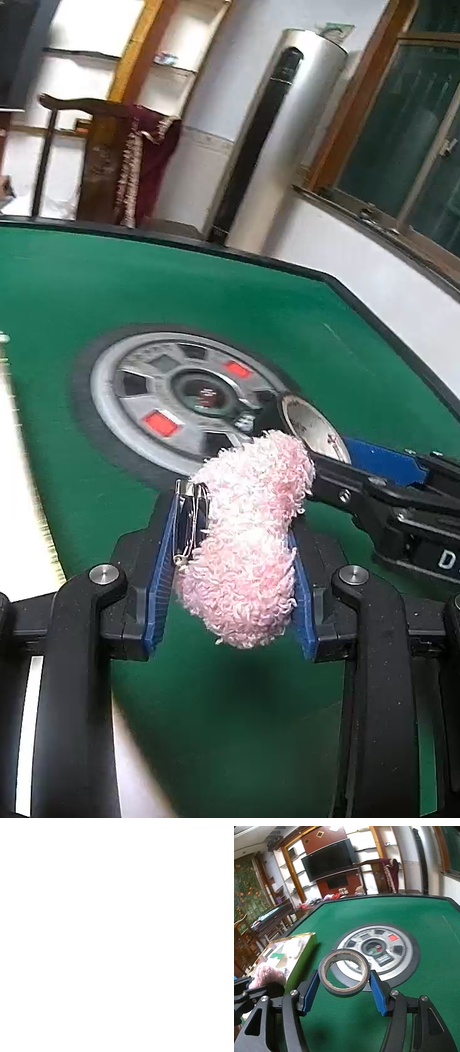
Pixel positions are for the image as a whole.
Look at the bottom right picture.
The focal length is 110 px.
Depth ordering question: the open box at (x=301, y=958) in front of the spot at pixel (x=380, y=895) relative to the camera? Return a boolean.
True
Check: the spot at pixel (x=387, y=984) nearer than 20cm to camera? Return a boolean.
True
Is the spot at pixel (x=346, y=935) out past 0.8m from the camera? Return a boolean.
False
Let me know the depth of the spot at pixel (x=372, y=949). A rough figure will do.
It's 26cm away.
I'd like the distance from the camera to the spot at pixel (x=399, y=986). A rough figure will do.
It's 16cm away.
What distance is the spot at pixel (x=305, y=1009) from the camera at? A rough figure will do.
6cm, roughly.
